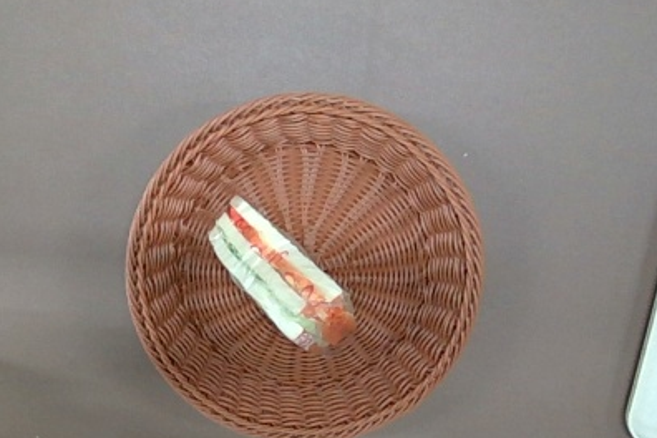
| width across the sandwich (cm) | 5 |
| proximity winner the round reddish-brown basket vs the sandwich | sandwich |
